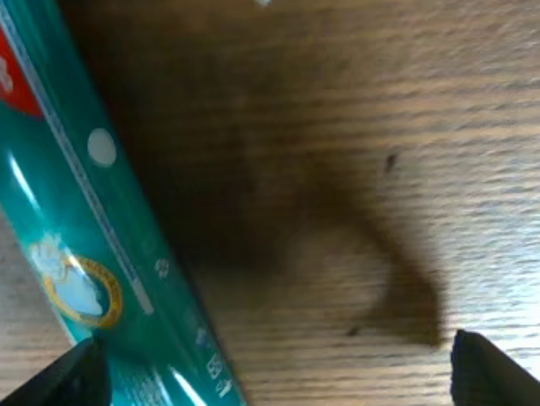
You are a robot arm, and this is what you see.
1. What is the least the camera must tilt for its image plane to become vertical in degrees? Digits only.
71
